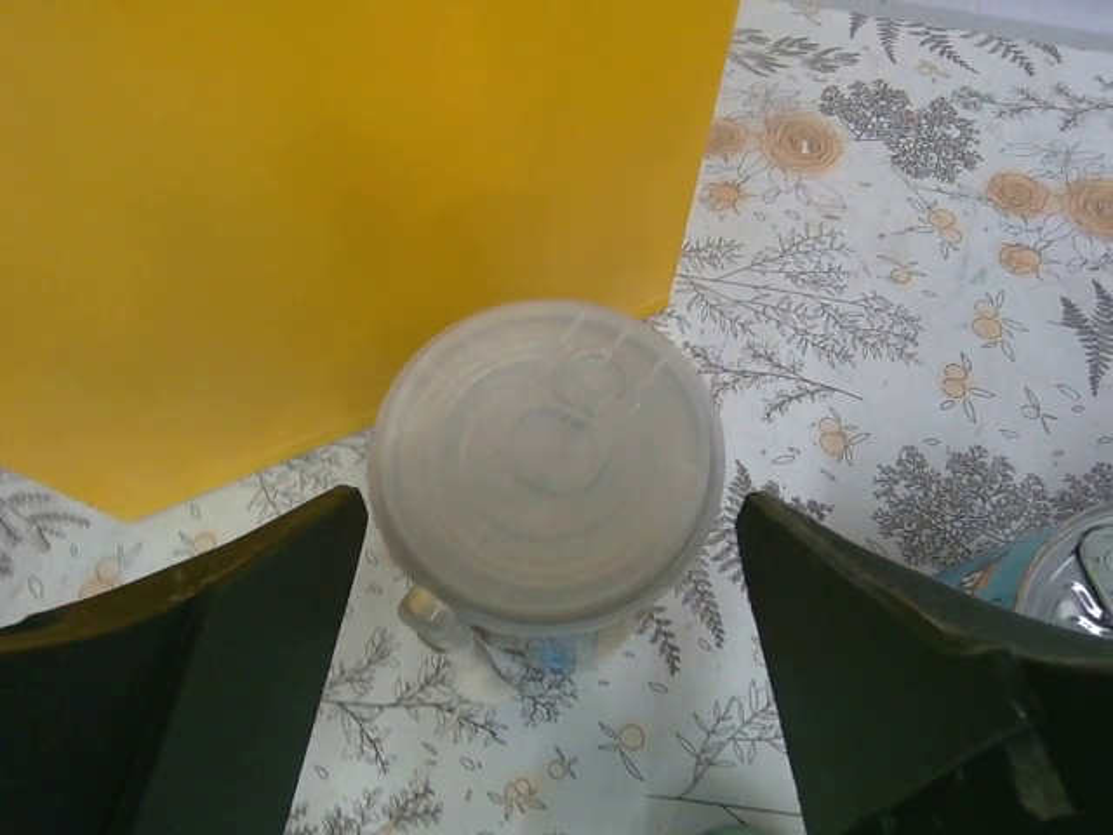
Input: The pale-lidded can @ (545, 461) width?
[a] 64 millimetres
[b] 39 millimetres
[c] 179 millimetres
[d] 107 millimetres
Output: a
Input: Please report the distance between the lens and the pale-lidded can @ (545, 461).
[a] 21 millimetres
[b] 38 millimetres
[c] 123 millimetres
[d] 69 millimetres
Output: c
